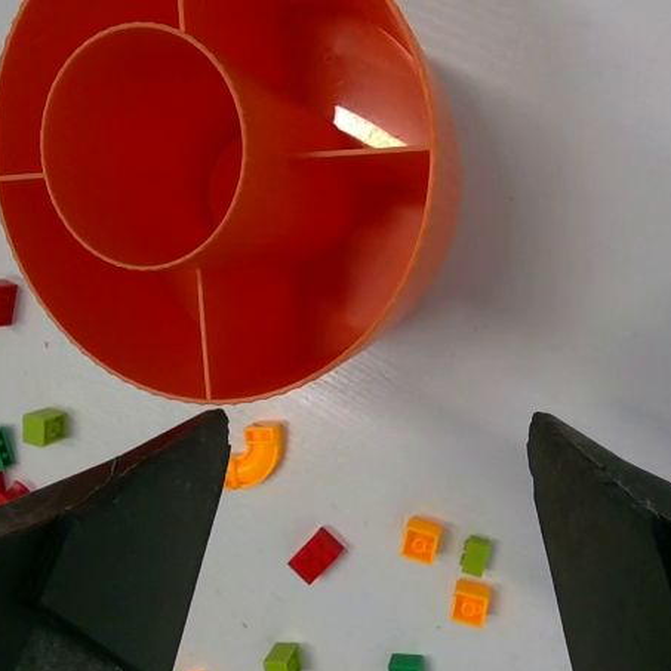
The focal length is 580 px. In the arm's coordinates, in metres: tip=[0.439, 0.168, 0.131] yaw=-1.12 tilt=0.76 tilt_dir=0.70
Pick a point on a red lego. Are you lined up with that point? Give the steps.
Red lego: pixel (320, 551)
Going straight down, the gripper lands at: (448, 357)
Gap right in the image ≈ -0.060 m
Gap up in the image ≈ -0.097 m
Image right, in the arm's axes = (cos(yaw), sin(yaw)) = (cos(-1.12), sin(-1.12)) = (0.436, -0.900)
Image up, in the arm's axes = (-sin(yaw), cos(yaw)) = (0.900, 0.436)
Move = gap right × image right + gap up × image up = -0.060 × (0.436, -0.900) + (-0.097) × (0.900, 0.436) = (-0.113, 0.012) m
Goal = tip + move = (0.439, 0.168) + (-0.113, 0.012) = (0.326, 0.180) m
Length of the move = √((-0.113)² + 0.012²) = 0.114 m
Lined up (within 0.02 m)? 0.114 ≥ 0.02, so no
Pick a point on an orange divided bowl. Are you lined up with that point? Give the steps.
Orange divided bowl: pixel (225, 174)
Going straight down, the gripper lands at: (448, 357)
Gap right in the image ≈ -0.080 m
Gap up in the image ≈ 0.075 m
Image right, in the arm's axes = (cos(yaw), sin(yaw)) = (cos(-1.12), sin(-1.12)) = (0.436, -0.900)
Image up, in the arm's axes = (-sin(yaw), cos(yaw)) = (0.900, 0.436)
Move = gap right × image right + gap up × image up = -0.080 × (0.436, -0.900) + 0.075 × (0.900, 0.436) = (0.033, 0.105) m
Goal = tip + move = (0.439, 0.168) + (0.033, 0.105) = (0.472, 0.273) m
Length of the move = √(0.033² + 0.105²) = 0.110 m
Lined up (within 0.02 m)? 0.110 ≥ 0.02, so no
